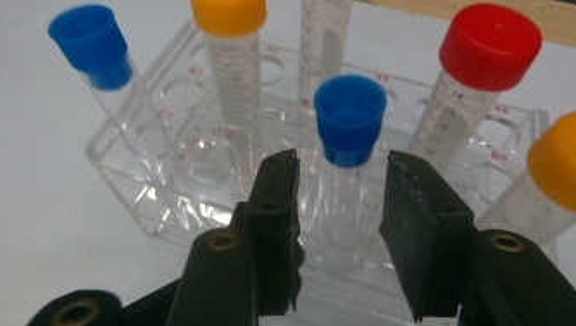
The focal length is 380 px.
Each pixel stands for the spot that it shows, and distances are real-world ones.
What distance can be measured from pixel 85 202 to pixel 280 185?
156mm

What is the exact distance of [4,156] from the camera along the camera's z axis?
21.5 centimetres

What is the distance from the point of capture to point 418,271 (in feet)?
0.250

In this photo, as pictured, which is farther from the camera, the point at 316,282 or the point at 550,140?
the point at 316,282

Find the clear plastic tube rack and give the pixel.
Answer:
(199, 202)

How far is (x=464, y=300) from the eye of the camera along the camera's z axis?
0.235 ft

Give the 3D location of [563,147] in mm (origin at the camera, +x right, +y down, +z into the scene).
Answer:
(55, -3, 72)

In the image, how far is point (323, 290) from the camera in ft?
0.573

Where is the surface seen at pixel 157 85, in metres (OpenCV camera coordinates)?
(-0.052, -0.031, 0.151)

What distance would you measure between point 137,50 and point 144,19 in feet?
0.113

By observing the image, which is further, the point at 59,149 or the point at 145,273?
the point at 59,149

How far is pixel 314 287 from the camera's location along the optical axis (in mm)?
176

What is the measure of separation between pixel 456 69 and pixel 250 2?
2.19 inches

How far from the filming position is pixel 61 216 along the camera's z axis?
19.5 cm

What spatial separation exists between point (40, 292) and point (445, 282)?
0.588ft

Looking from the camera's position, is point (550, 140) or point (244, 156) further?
point (244, 156)

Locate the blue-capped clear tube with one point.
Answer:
(349, 125)

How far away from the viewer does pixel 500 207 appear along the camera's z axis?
0.098 meters

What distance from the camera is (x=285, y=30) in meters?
0.279
